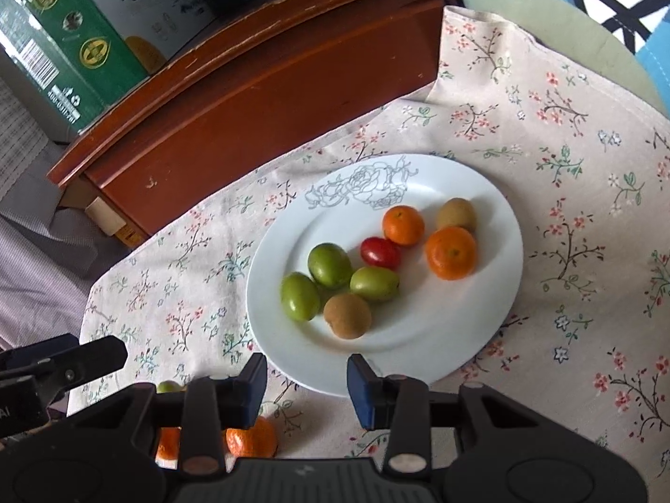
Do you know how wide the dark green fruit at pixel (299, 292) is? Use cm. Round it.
roughly 3 centimetres
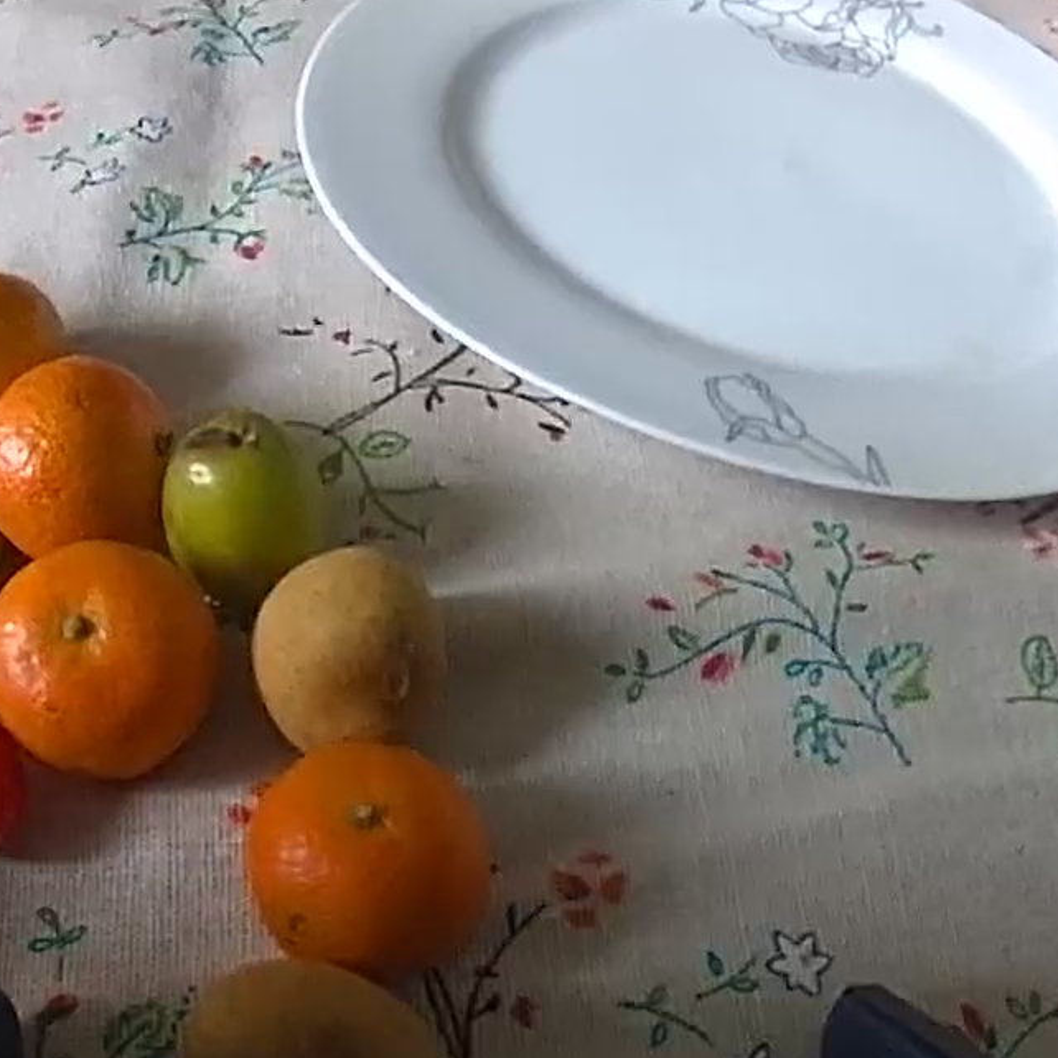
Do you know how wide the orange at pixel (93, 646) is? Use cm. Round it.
roughly 3 centimetres
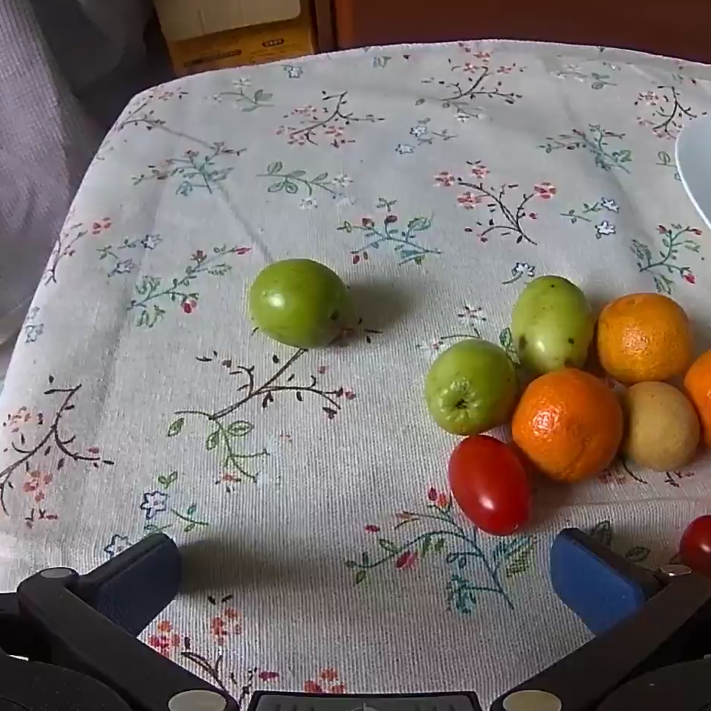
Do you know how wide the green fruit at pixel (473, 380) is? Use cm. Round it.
roughly 3 centimetres
